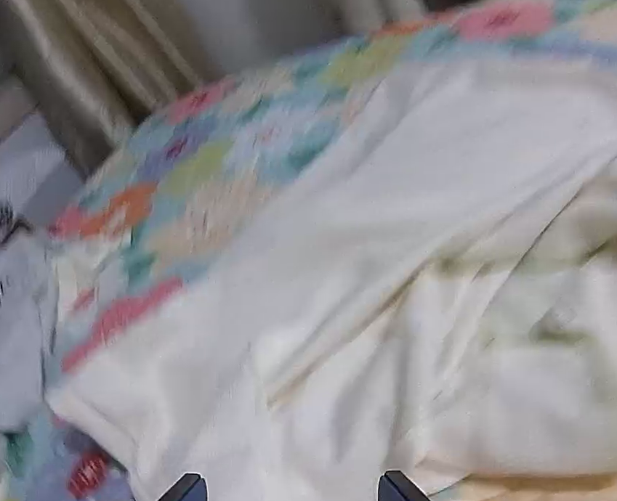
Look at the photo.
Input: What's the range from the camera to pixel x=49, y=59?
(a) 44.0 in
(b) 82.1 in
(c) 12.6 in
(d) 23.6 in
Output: (a) 44.0 in
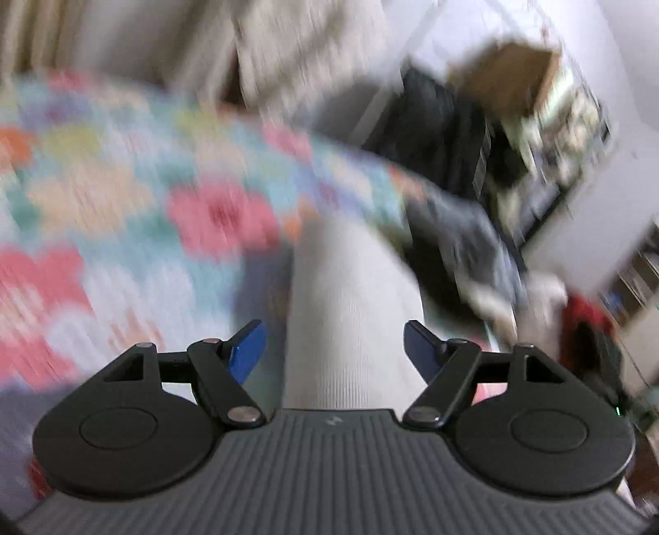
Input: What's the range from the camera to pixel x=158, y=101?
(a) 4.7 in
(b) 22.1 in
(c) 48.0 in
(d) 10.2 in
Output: (b) 22.1 in
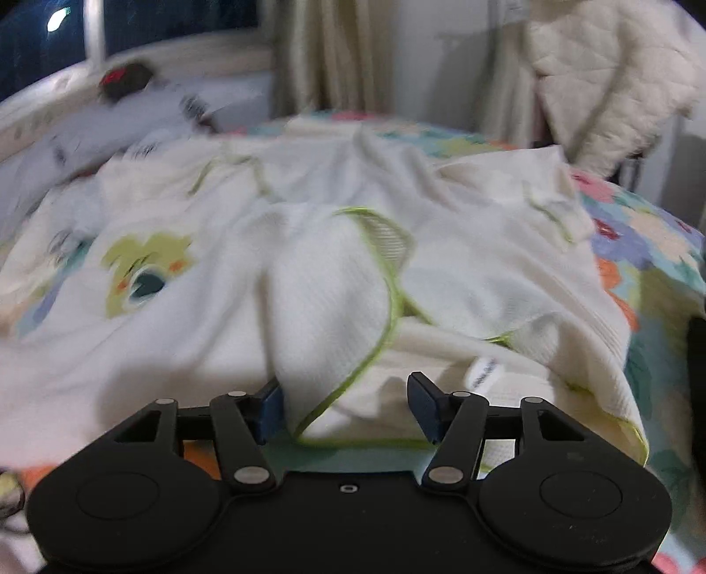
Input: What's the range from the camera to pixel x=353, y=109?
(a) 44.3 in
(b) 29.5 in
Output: (a) 44.3 in
